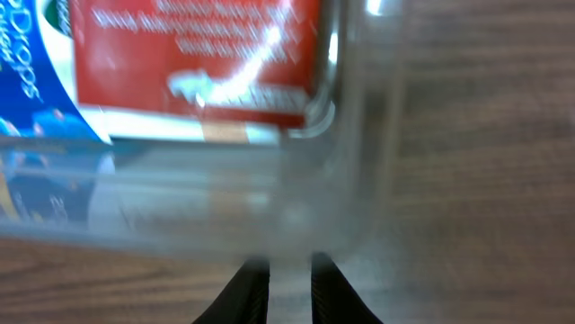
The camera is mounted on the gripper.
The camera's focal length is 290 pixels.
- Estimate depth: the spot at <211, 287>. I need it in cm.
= 19.4
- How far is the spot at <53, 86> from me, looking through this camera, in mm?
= 132
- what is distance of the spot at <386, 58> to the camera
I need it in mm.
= 139
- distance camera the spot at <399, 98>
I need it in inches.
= 5.6
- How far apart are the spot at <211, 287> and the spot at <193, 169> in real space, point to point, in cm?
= 8.2
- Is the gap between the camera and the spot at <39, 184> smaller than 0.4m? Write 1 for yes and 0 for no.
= 1
